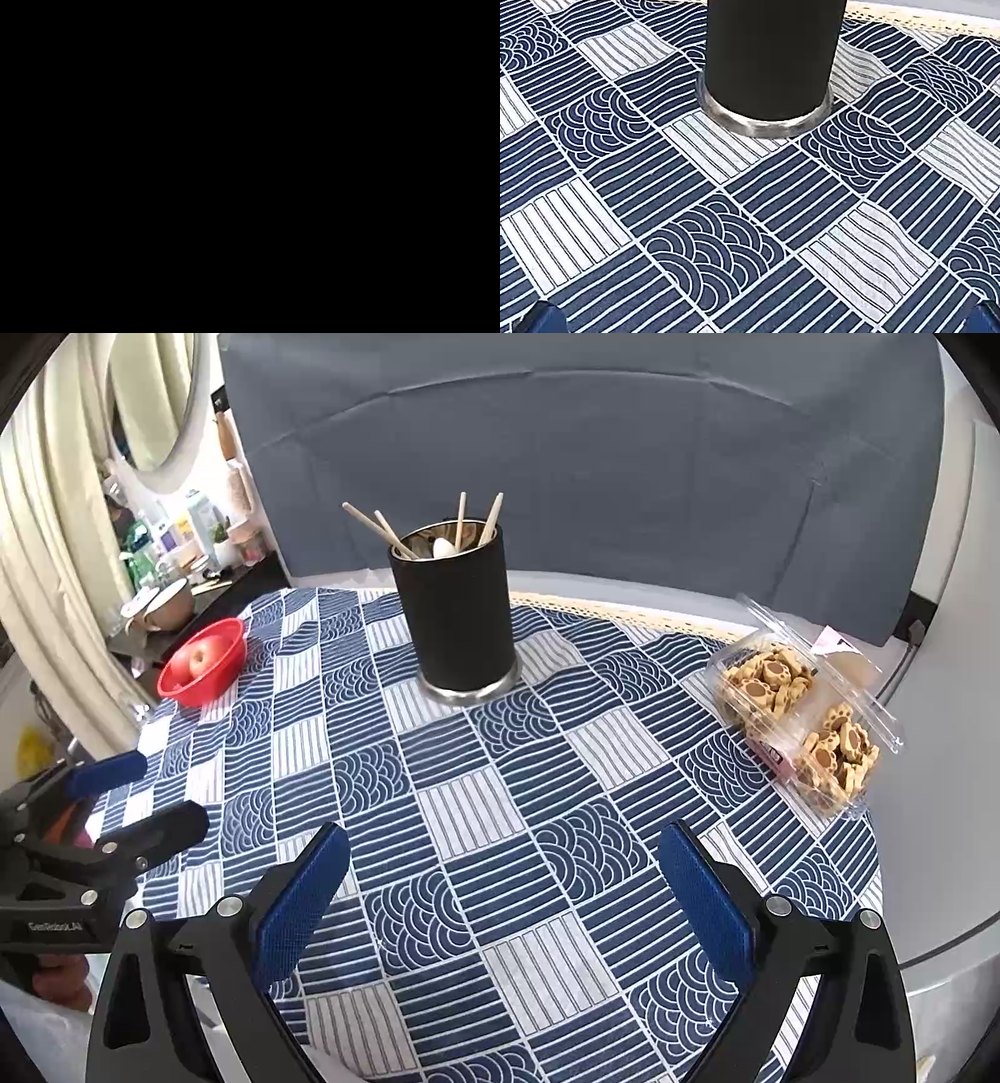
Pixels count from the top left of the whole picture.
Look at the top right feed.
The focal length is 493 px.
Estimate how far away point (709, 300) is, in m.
0.301
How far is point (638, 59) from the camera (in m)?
0.446
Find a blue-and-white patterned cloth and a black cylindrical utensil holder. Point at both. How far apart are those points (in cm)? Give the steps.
Blue-and-white patterned cloth: at (701, 254), depth ≈ 32.2 cm
Black cylindrical utensil holder: at (778, 23), depth ≈ 32.5 cm
Difference in the image plane ≈ 16.4 cm
Depth difference = 32.5 − 32.2 = 0.3 cm
Straight-line distance = √(difference in the image plane² + depth difference²) = √(16.4² + 0.3²) = 16.4 cm
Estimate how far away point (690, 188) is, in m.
0.356
